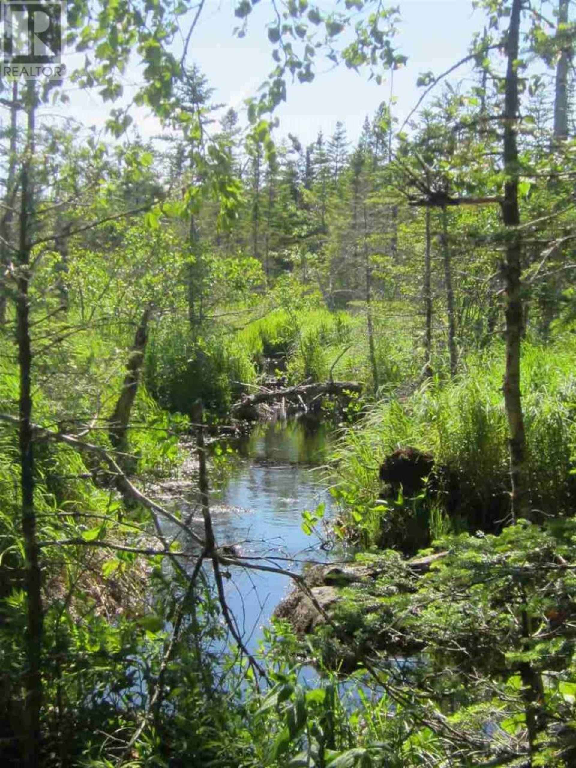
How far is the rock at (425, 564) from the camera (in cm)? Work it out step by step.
Edges: (407, 565), (448, 553)
Actual size ≈ 28.8 cm
Size in pixels = sqrt((448 - 407)^2 + (565 - 553)^2) = 43 px
Focal length ≈ 870 px
Distance = focal length * actual size / size in pixels = 870 * 28.8 / 43 = 582.7 cm
